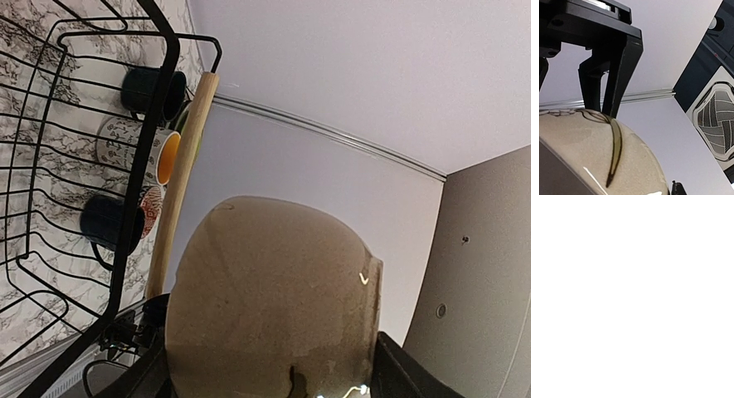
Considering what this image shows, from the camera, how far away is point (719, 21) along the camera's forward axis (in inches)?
74.36

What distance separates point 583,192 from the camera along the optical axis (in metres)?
0.116

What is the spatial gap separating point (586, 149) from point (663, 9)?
595mm

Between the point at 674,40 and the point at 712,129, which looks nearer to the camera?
the point at 674,40

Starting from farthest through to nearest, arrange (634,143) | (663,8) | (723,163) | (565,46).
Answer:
(723,163), (663,8), (565,46), (634,143)

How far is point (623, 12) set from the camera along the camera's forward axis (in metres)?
0.127

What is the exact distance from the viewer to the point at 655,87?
90.3 cm

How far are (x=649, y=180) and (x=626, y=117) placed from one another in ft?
2.292

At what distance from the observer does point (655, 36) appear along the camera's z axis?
2.120 feet

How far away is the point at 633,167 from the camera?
0.076 m

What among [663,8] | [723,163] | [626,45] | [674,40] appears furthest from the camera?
[723,163]

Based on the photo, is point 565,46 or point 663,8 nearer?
point 565,46

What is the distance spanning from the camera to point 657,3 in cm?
53.6

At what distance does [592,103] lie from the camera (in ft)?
0.485

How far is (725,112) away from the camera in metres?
1.889

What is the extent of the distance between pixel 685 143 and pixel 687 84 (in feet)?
6.970

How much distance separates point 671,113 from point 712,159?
11.43 inches

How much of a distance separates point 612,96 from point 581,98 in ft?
2.111

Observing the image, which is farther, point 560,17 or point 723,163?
point 723,163

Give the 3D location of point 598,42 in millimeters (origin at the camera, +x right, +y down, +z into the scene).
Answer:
(-29, -42, 136)

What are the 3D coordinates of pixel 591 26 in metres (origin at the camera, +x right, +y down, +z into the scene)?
(-0.028, -0.044, 0.109)

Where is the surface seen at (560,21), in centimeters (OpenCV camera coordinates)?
(-4.6, -4.6, 10.1)

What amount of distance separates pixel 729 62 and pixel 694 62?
0.598 metres
